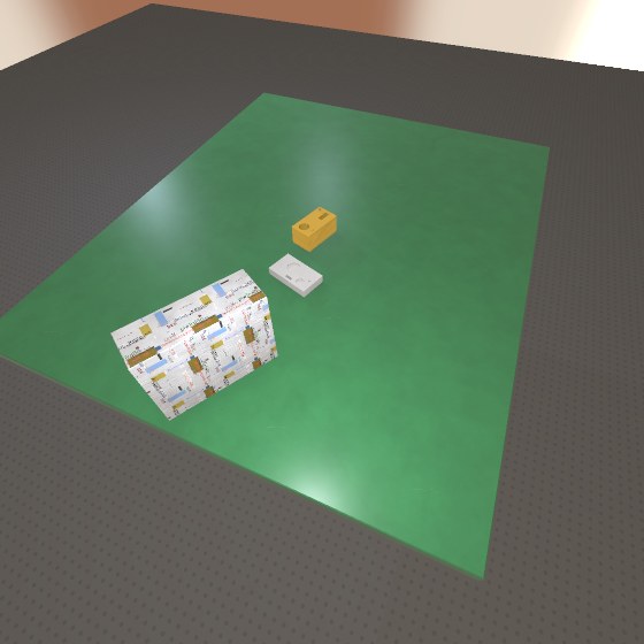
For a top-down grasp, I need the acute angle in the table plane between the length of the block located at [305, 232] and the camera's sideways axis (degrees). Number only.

49

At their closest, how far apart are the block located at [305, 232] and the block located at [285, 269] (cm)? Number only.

5.6

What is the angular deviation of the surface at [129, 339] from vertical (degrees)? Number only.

90

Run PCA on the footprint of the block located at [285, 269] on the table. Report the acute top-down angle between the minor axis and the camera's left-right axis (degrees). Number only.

48

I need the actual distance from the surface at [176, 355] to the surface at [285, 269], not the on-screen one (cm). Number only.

40.0

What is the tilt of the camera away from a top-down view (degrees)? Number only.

37

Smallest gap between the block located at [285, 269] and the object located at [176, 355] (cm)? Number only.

14.0

